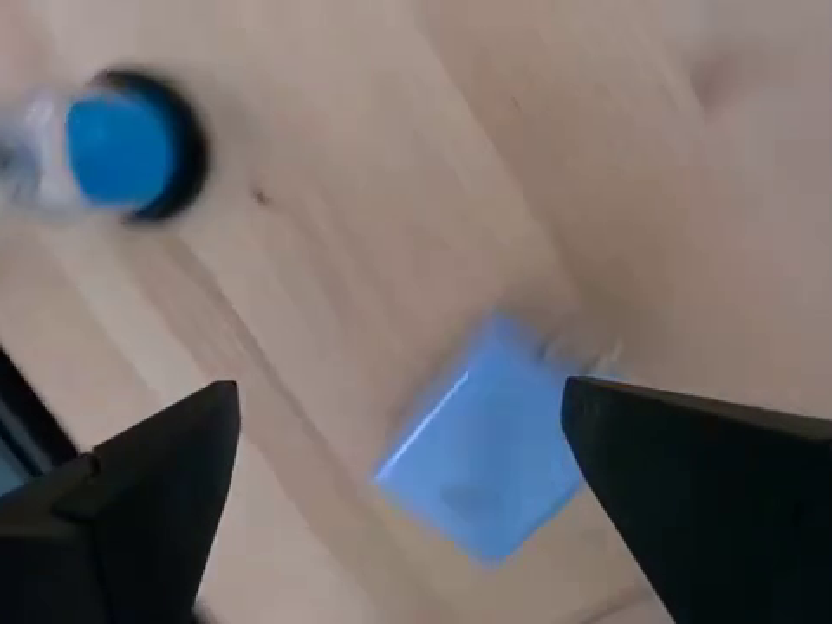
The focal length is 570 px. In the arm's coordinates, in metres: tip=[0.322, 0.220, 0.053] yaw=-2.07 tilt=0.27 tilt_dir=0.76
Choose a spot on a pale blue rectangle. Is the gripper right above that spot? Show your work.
Pale blue rectangle: pixel (477, 460)
Where the gripper would land: (446, 315)
Error right in the picture ≈ 0.013 m
Error up in the picture ≈ -0.035 m
Picture right, in the arm's axes = (cos(yaw), sin(yaw)) = (cos(-2.07), sin(-2.07)) = (-0.479, -0.878)
Picture up, in the arm's axes = (-sin(yaw), cos(yaw)) = (0.878, -0.479)
Move = error right × picture right + error up × picture up = 0.013 × (-0.479, -0.878) + (-0.035) × (0.878, -0.479) = (-0.037, 0.005) m
New position = tip + move = (0.322, 0.220) + (-0.037, 0.005) = (0.285, 0.225) m
Length of the move = √((-0.037)² + 0.005²) = 0.037 m
Lined up (within 0.02 m)? 0.037 ≥ 0.02, so no
